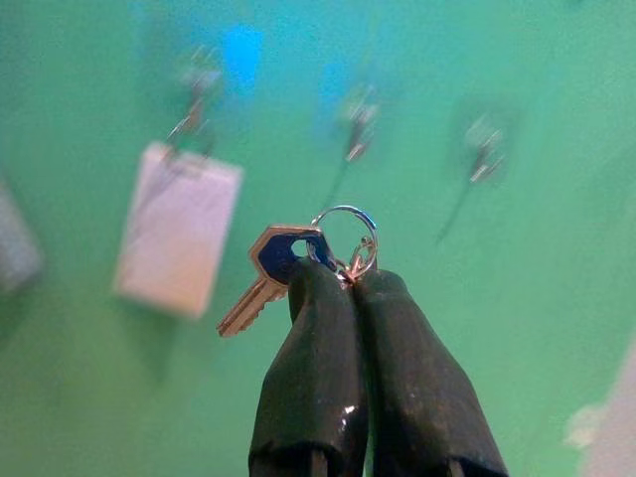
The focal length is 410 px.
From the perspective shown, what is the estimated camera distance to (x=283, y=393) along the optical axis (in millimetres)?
61

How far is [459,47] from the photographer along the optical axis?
0.821 ft

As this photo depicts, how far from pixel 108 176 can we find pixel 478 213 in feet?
0.782

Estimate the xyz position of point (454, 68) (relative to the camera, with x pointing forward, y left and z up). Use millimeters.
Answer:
(253, -84, 108)

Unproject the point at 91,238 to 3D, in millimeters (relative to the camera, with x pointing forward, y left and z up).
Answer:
(213, 121, 1)

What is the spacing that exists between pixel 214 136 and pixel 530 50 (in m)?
0.213

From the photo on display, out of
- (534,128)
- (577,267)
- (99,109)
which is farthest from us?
(577,267)

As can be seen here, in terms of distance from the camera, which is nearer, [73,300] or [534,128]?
[73,300]

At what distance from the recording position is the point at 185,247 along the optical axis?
22.1 cm

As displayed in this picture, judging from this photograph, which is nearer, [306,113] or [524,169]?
[306,113]

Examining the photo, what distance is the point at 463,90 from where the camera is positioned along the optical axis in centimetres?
25.9

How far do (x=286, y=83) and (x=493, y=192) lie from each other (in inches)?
6.53

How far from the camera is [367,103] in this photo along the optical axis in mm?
242

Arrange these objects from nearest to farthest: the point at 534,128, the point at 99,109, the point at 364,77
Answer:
1. the point at 99,109
2. the point at 364,77
3. the point at 534,128

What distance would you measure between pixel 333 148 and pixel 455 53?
98 millimetres

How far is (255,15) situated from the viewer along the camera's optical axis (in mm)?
210

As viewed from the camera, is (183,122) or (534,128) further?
(534,128)

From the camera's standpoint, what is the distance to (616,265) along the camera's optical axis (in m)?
0.360

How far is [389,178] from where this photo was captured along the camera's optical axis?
260 mm

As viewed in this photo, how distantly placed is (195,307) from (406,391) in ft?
0.624

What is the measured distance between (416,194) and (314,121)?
8.5 centimetres

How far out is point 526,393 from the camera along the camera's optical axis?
14.70 inches

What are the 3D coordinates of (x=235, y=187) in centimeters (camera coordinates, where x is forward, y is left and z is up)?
(22.2, 4.7, 2.9)
